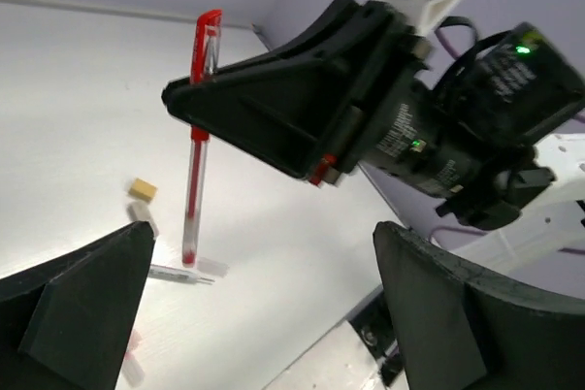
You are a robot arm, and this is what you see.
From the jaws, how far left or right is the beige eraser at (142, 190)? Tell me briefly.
179 mm left, roughly.

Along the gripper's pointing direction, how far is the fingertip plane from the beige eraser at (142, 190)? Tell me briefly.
Around 244 mm to go.

